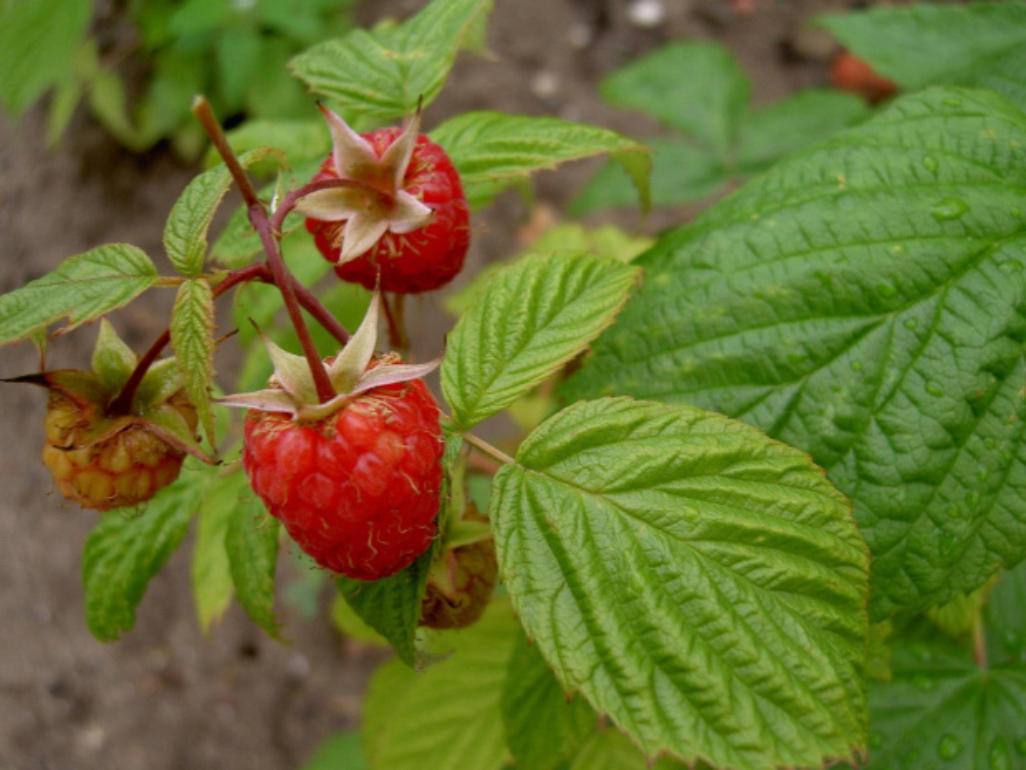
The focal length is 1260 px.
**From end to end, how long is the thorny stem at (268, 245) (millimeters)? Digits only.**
29

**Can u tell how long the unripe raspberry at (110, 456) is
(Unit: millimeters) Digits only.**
14

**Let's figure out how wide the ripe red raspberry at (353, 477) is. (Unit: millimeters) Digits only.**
20

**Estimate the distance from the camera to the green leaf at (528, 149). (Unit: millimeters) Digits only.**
148

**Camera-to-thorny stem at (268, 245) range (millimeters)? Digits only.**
114

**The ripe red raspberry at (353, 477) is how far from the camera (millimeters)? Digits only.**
114

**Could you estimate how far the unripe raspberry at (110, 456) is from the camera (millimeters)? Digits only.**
125

